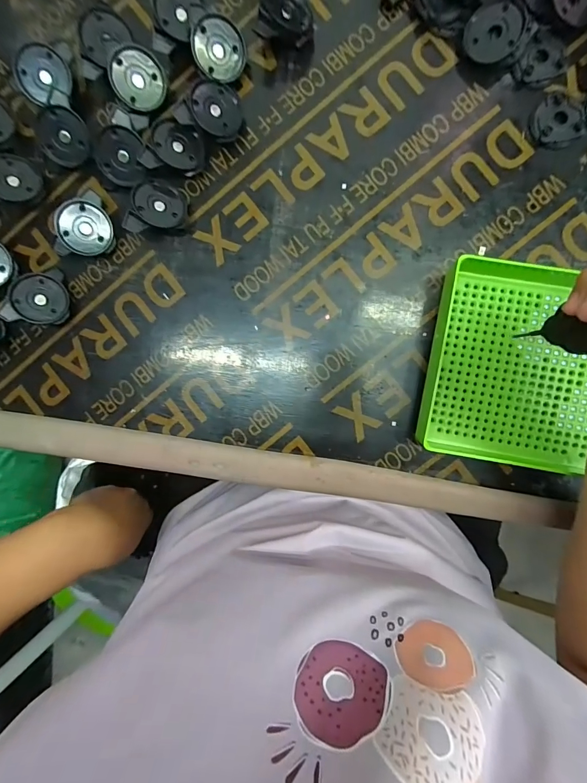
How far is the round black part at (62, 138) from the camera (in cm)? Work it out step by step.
Edge pixels: (62, 107), (62, 167)
True size ≈ 5.1 cm
Size in the image = 167 − 107 = 60 px
Focal length ≈ 370 px
Depth = focal length × true size / size in the image = 370 × 5.1 / 60 = 31.4 cm
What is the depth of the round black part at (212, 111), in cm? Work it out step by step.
Edge pixels: (177, 105), (239, 134)
True size ≈ 5.7 cm
Size in the image = √((239 − 177)² + (134 − 105)²) = 68 px
Depth = focal length × true size / size in the image = 370 × 5.7 / 68 = 31.0 cm
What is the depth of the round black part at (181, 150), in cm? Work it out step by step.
Edge pixels: (151, 146), (204, 146)
True size ≈ 4.5 cm
Size in the image = 204 − 151 = 53 px
Depth = focal length × true size / size in the image = 370 × 4.5 / 53 = 31.4 cm
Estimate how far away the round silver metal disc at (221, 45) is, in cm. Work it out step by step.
Edge pixels: (218, 14), (218, 82)
True size ≈ 5.5 cm
Size in the image = 82 − 14 = 68 px
Depth = focal length × true size / size in the image = 370 × 5.5 / 68 = 29.9 cm
